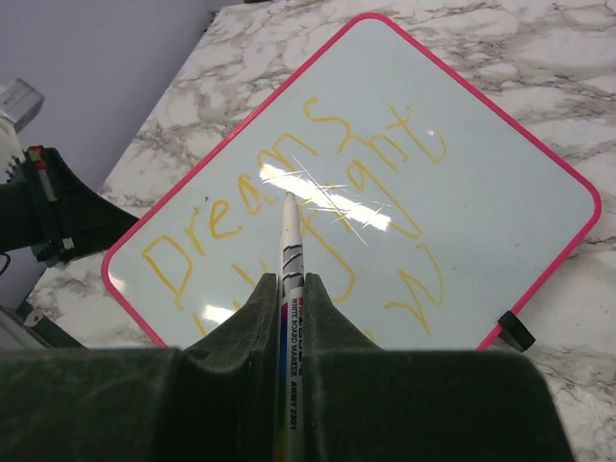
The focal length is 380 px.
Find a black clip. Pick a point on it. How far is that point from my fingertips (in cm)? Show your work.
Where the fingertips would meet: at (295, 283), depth ~ 14.9 cm
Black clip: at (517, 330), depth ~ 29.4 cm
Forward = object depth - fingertip depth = 29.4 - 14.9 = 14.5 cm
Right of the fingertips ~ 16.8 cm
Down from the fingertips ~ 5.7 cm
Distance = sqrt(forward**2 + right**2 + down**2) = sqrt(14.5**2 + 16.8**2 + 5.7**2) = 22.9 cm
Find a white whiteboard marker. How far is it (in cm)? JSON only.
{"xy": [288, 241], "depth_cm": 15.2}
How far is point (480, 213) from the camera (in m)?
0.315
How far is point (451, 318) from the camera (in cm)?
30.2
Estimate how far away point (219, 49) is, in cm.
74.4
